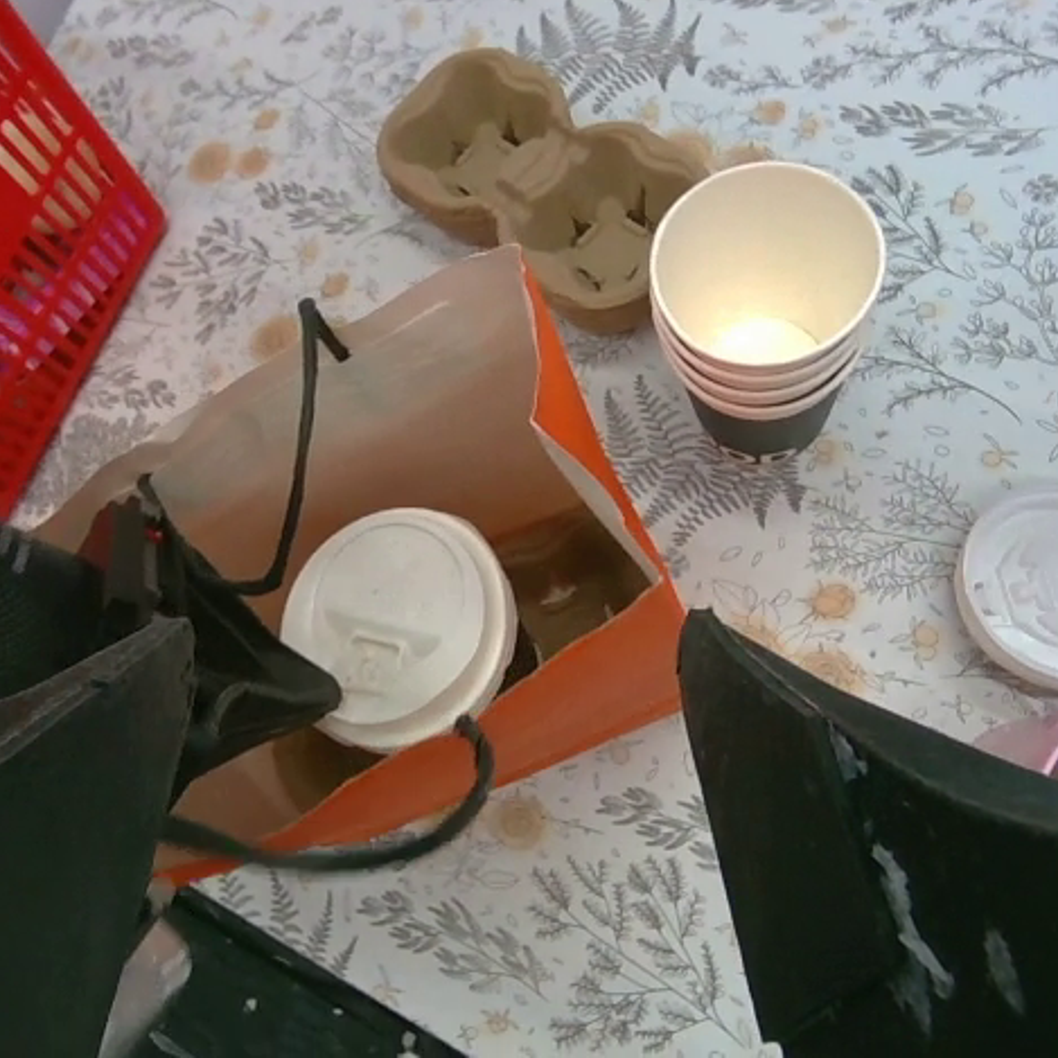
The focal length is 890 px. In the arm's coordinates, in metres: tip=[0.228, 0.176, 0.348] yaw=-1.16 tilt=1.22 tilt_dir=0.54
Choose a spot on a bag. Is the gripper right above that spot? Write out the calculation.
Bag: at (450, 409)
Where the gripper would land: (662, 764)
Gap right in the picture ≈ -0.047 m
Gap up in the picture ≈ 0.118 m
Picture right, in the arm's axes = (cos(yaw), sin(yaw)) = (cos(-1.16), sin(-1.16)) = (0.399, -0.917)
Picture up, in the arm's axes = (-sin(yaw), cos(yaw)) = (0.917, 0.399)
Move = gap right × picture right + gap up × picture up = -0.047 × (0.399, -0.917) + 0.118 × (0.917, 0.399) = (0.089, 0.090) m
Target = tip + move = (0.228, 0.176) + (0.089, 0.090) = (0.317, 0.266) m
Length of the move = √(0.089² + 0.090²) = 0.127 m
Lined up (within 0.02 m)? 0.127 ≥ 0.02, so no
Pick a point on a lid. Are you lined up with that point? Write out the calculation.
Lid: at (400, 607)
Where the gripper would land: (662, 764)
Gap right in the picture ≈ -0.067 m
Gap up in the picture ≈ 0.044 m
Picture right, in the arm's axes = (cos(yaw), sin(yaw)) = (cos(-1.16), sin(-1.16)) = (0.399, -0.917)
Picture up, in the arm's axes = (-sin(yaw), cos(yaw)) = (0.917, 0.399)
Move = gap right × picture right + gap up × picture up = -0.067 × (0.399, -0.917) + 0.044 × (0.917, 0.399) = (0.014, 0.079) m
Target = tip + move = (0.228, 0.176) + (0.014, 0.079) = (0.242, 0.255) m
Length of the move = √(0.014² + 0.079²) = 0.080 m
Lined up (within 0.02 m)? 0.080 ≥ 0.02, so no
